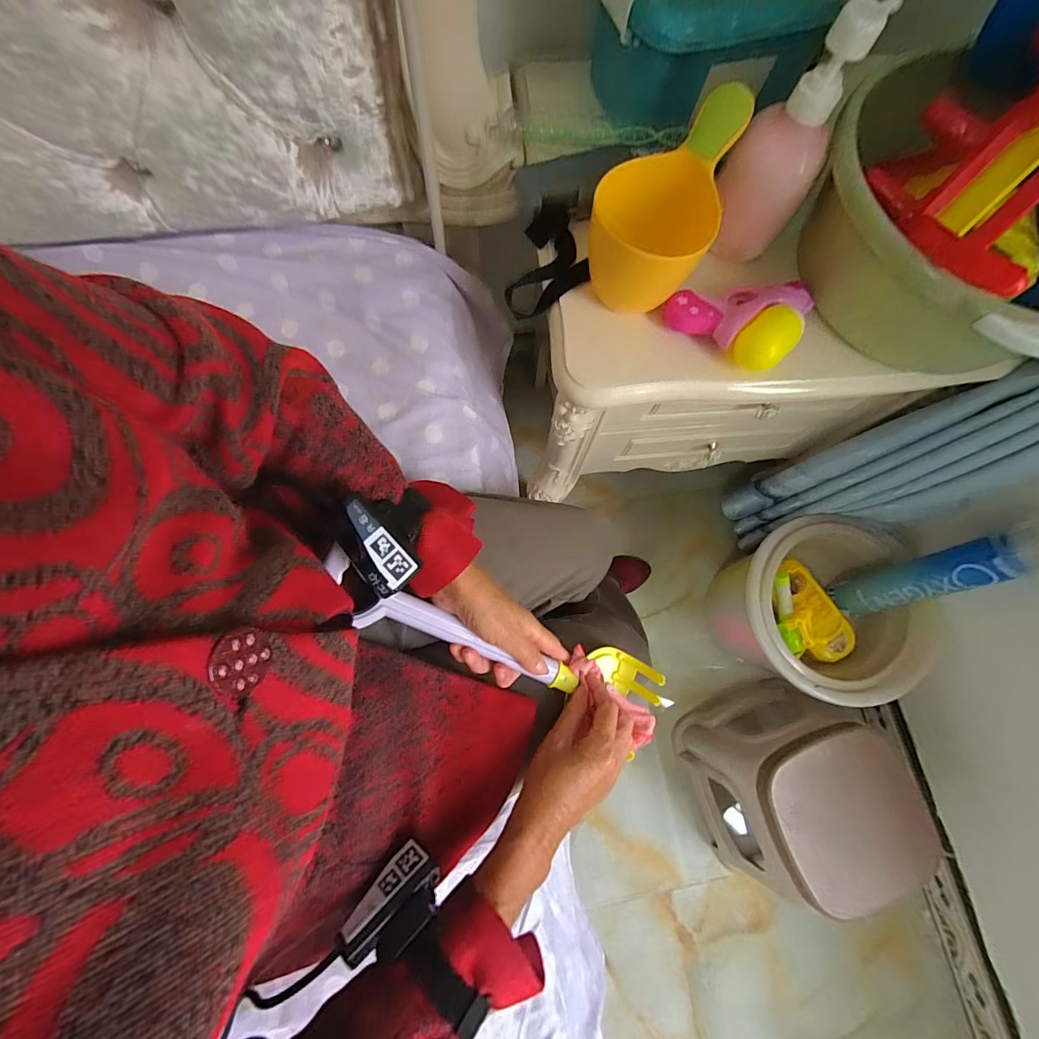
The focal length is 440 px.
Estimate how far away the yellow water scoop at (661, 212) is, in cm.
40.3
